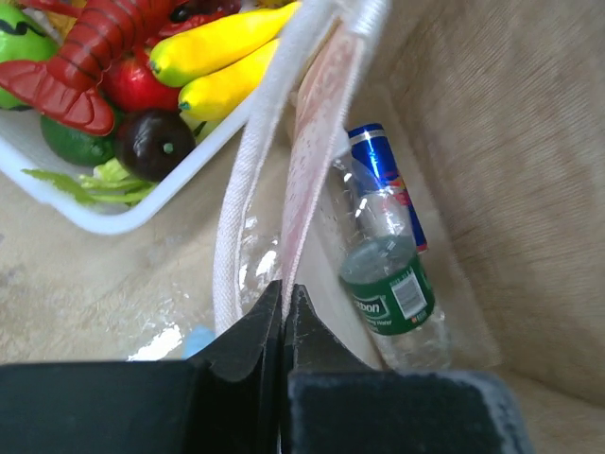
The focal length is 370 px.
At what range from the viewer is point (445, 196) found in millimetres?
366

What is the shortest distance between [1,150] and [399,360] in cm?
35.3

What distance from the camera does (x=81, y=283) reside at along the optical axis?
1.132ft

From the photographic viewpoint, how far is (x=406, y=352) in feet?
1.06

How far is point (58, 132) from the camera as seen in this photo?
303 millimetres

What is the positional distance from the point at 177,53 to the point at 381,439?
0.28 m

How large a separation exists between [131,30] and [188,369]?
335 millimetres

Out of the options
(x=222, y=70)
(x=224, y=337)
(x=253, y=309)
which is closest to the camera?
(x=224, y=337)

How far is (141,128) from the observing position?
0.915 feet

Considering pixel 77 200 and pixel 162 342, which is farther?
pixel 162 342

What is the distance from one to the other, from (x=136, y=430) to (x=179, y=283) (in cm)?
34.6

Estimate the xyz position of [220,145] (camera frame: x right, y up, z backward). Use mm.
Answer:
(-68, 66, -286)

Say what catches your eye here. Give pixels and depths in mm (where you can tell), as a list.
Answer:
- blue can (378, 170): 334 mm
- green-labelled clear bottle (389, 293)
- white handle (236, 218): 148 mm

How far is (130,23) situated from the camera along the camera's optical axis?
11.33 inches

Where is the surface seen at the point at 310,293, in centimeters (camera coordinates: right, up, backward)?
(0.2, -6.2, -36.1)

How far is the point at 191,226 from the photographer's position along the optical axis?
14.57 inches

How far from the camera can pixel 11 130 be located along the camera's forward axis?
0.28 m

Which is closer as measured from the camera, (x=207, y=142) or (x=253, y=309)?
(x=253, y=309)
